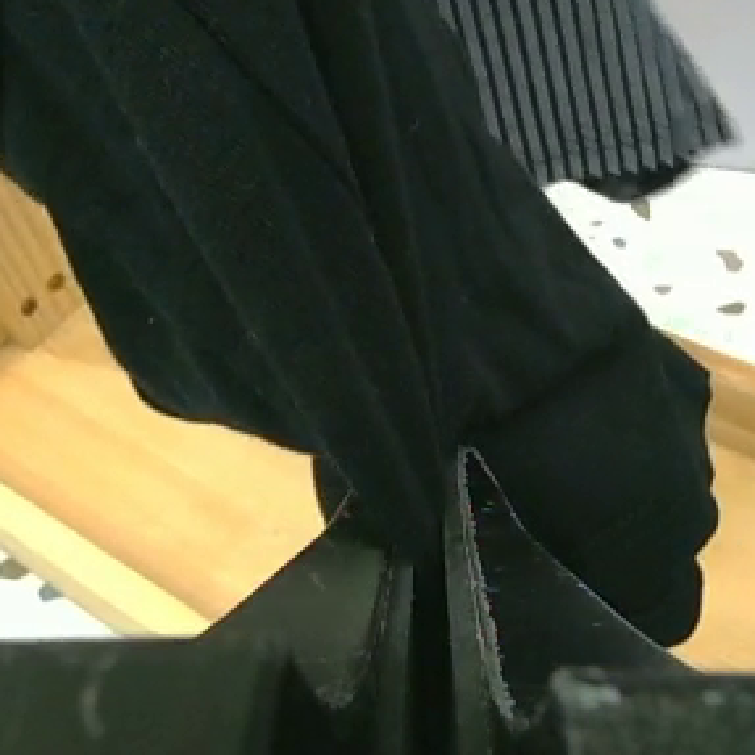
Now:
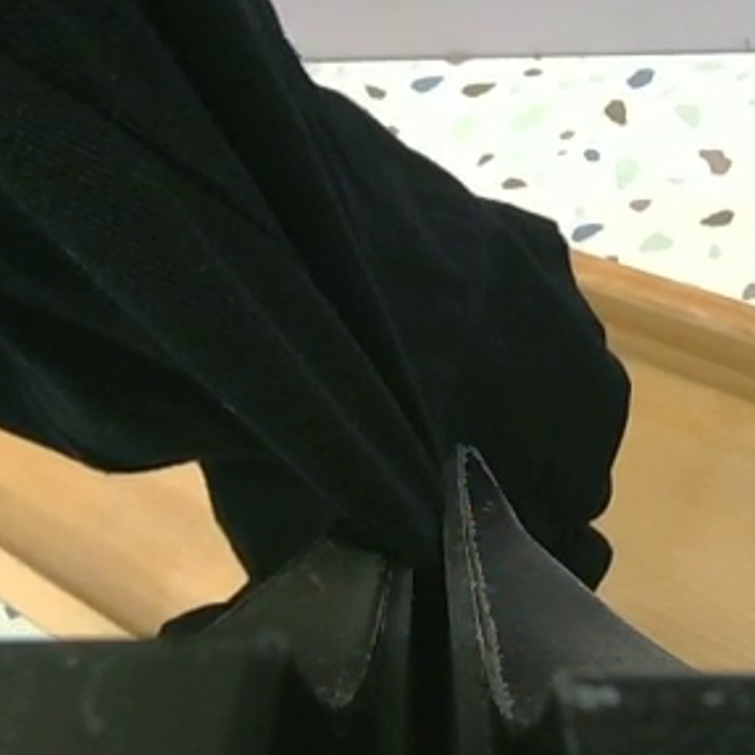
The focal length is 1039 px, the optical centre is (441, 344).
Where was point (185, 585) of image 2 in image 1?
[232, 583]
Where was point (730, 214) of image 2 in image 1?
[742, 305]
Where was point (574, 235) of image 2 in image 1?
hidden
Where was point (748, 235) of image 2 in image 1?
out of view
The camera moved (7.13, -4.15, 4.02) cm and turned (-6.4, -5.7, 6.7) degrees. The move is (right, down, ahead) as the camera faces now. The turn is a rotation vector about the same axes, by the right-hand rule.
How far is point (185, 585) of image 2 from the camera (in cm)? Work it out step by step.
Match in image 1: (232, 583)
Lens distortion: small
With the camera's turn undone = (232, 583) rotated by (6.4, 5.7, -6.7) degrees = (362, 477)
Disparity in x = 362 - 185 = 177 px
Pixels from centre = 362 - 441 = -79 px
Depth = (focal length × move right - pixels from centre × move ahead) / disparity = (1039 × 7.13 - (-79) × 4.02) / 177 = (7408.07 - (-317.58)) / 177 = 7725.65 / 177 = 43.6 cm
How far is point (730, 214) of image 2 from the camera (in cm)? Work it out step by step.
Match in image 1: (742, 305)
Lens distortion: small
With the camera's turn undone = (742, 305) rotated by (6.4, 5.7, -6.7) degrees = (848, 142)
Disparity in x = 848 - 730 = 118 px
Pixels from centre = 848 - 441 = 407 px
Depth = (focal length × move right - pixels from centre × move ahead) / disparity = (1039 × 7.13 - 407 × 4.02) / 118 = (7408.07 - 1636.14) / 118 = 5771.93 / 118 = 48.9 cm
